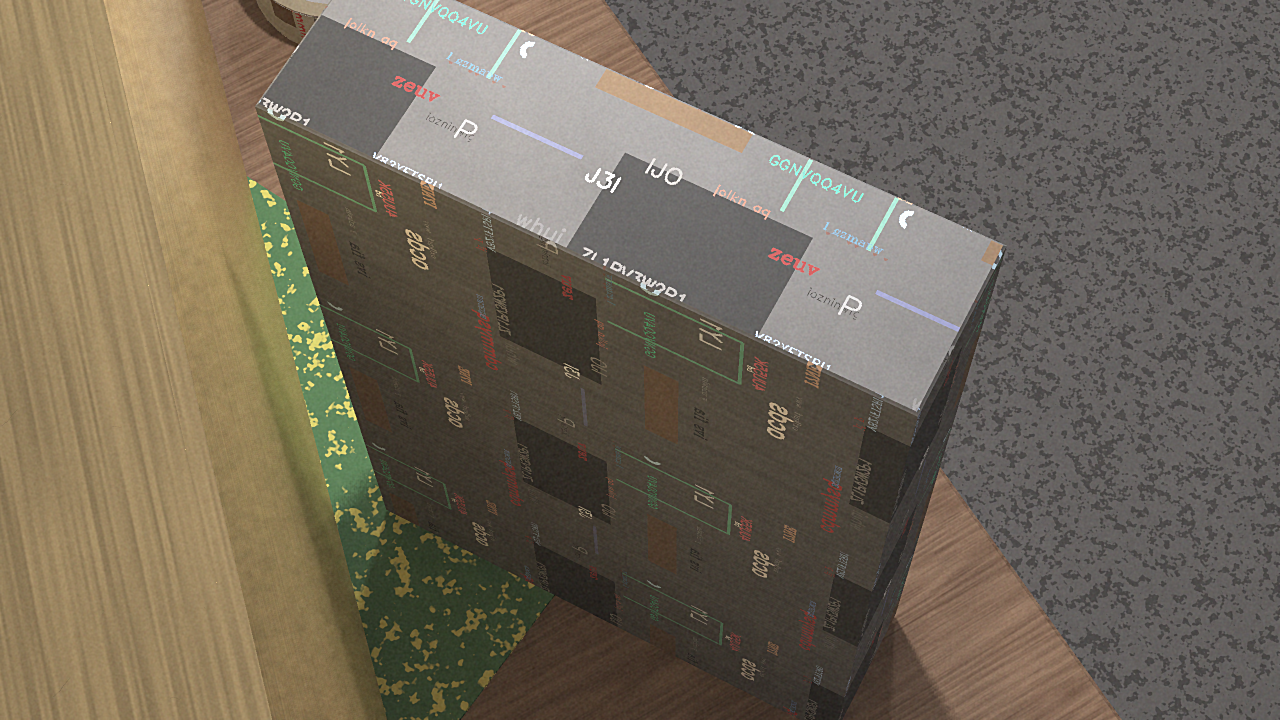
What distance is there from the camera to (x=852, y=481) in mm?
578

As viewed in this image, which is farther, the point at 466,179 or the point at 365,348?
the point at 365,348

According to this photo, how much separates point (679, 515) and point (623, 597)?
111mm

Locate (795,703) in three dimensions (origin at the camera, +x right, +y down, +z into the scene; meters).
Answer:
(0.056, 0.125, 0.777)

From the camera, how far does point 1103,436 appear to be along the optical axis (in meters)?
1.51

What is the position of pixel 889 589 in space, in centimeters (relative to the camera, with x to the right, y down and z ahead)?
(8.3, 7.6, 71.2)

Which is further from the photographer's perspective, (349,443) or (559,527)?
(349,443)

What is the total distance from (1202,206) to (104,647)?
1.33 meters

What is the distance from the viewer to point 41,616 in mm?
375

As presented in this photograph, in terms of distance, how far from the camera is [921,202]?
1595 millimetres

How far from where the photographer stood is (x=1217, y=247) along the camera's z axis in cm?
157.6

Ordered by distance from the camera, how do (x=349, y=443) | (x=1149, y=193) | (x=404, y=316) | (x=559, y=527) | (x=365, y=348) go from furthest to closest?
(x=1149, y=193)
(x=349, y=443)
(x=559, y=527)
(x=365, y=348)
(x=404, y=316)

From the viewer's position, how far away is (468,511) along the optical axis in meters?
0.78

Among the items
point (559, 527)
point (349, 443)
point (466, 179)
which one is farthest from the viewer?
point (349, 443)

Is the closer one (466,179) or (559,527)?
(466,179)

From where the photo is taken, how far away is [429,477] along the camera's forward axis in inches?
30.12

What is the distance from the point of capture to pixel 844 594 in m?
0.66

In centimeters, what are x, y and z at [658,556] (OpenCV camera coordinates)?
(0.6, 6.6, 71.3)

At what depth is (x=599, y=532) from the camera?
0.72 meters

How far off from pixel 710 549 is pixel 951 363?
158mm

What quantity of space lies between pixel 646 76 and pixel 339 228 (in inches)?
13.03

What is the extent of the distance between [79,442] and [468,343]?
0.25 m

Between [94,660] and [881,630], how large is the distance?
44.1 centimetres
